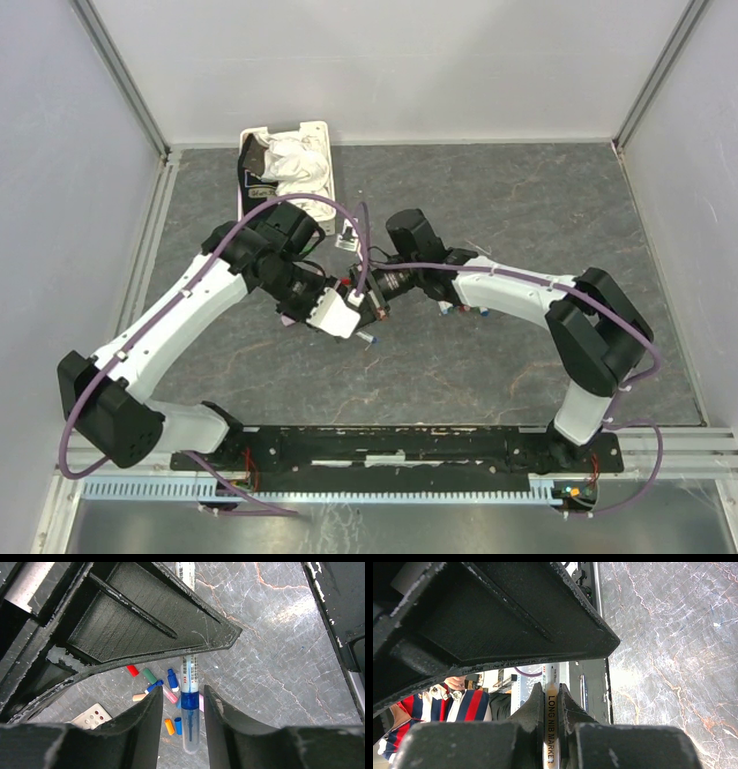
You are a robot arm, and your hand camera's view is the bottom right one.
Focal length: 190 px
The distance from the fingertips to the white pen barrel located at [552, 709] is 5.7 cm.
